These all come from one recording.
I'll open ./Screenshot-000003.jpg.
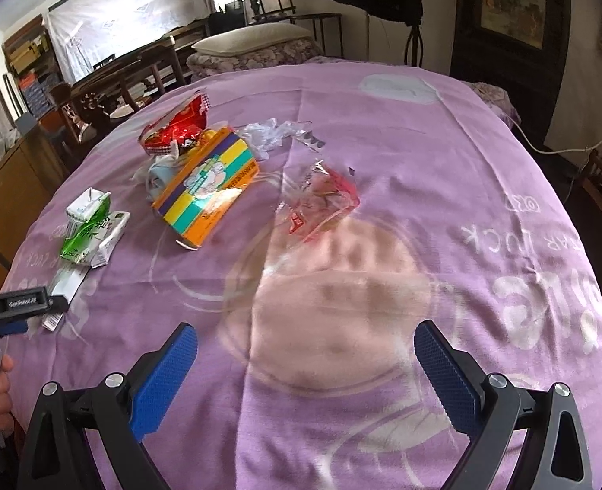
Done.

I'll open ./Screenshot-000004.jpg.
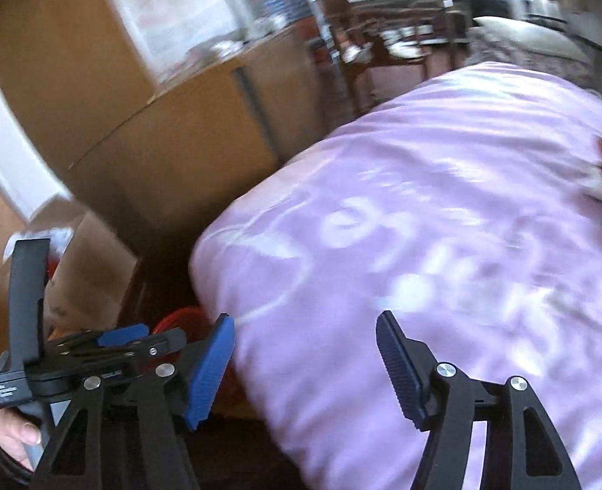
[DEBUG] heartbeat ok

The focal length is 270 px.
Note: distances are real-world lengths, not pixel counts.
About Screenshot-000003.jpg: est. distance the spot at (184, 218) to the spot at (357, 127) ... 236 mm
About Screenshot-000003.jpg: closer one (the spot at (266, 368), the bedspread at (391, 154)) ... The spot at (266, 368)
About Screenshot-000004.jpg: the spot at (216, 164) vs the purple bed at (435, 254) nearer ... The purple bed at (435, 254)
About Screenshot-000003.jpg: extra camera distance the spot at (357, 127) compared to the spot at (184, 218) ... 97 mm
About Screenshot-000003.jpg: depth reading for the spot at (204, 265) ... 207 mm
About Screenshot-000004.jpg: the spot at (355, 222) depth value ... 251 mm
